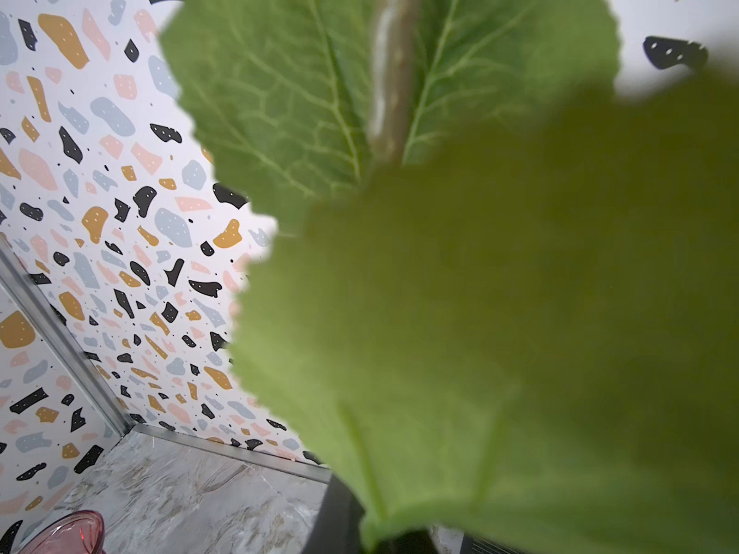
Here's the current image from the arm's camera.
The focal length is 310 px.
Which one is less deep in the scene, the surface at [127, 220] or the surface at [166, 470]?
surface at [127, 220]
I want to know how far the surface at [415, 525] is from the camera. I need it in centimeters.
6.3
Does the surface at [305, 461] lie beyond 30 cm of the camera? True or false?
True.
